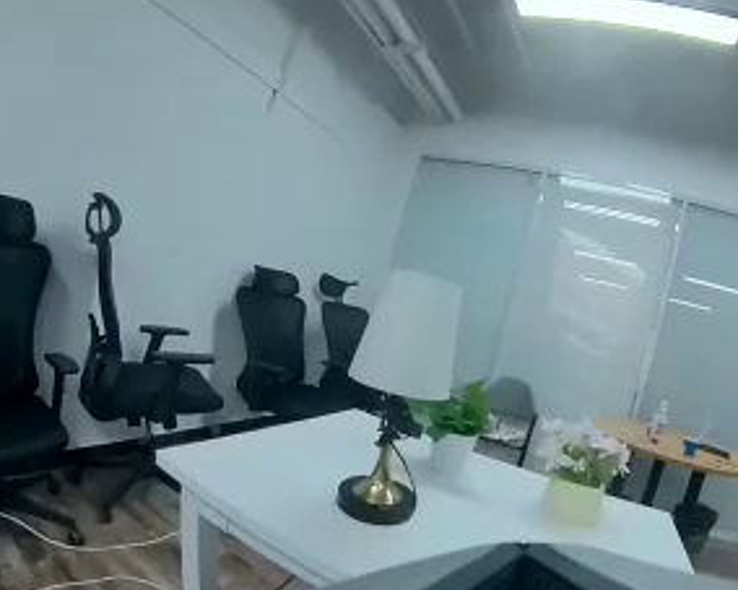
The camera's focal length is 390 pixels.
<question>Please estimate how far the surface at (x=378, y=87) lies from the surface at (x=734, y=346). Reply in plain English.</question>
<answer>~3.22 metres</answer>
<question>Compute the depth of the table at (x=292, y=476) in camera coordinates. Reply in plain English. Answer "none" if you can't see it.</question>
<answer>The camera is 0.65 metres from the table at (x=292, y=476).</answer>
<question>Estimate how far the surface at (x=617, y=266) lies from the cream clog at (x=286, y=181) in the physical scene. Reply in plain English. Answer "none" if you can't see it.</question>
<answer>none</answer>
